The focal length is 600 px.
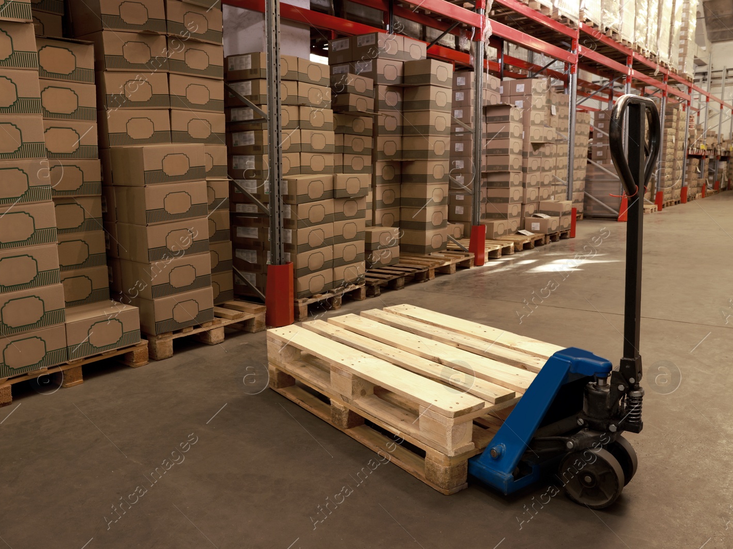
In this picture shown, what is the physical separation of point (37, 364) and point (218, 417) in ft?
4.03

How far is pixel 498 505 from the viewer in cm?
254

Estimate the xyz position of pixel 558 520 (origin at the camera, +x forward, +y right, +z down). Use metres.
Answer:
(2.42, 0.77, 1.00)

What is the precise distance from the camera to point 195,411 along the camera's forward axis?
3.47 metres

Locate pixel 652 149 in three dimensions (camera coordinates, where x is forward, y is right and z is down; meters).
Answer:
(2.33, 1.11, -0.48)

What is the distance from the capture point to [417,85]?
735 cm

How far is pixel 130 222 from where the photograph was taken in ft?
14.1

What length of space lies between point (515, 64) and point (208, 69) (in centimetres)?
963

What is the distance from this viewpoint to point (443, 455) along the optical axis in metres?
2.58

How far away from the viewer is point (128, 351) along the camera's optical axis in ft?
13.6

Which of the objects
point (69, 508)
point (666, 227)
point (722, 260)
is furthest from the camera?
point (666, 227)

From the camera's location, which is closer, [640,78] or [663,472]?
[663,472]

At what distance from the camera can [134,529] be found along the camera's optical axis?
2334 millimetres

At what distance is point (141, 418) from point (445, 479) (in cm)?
180

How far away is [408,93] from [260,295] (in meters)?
3.46

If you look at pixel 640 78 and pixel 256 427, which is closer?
pixel 256 427

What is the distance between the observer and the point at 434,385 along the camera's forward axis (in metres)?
2.82

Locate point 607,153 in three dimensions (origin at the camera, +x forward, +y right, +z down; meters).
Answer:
(15.04, 6.03, -3.03)

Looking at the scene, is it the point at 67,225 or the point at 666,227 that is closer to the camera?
the point at 67,225

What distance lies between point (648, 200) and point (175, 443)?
16.9 metres

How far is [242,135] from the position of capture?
5.56 meters

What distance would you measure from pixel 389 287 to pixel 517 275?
6.05ft

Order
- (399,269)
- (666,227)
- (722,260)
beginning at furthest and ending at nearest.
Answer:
(666,227), (722,260), (399,269)
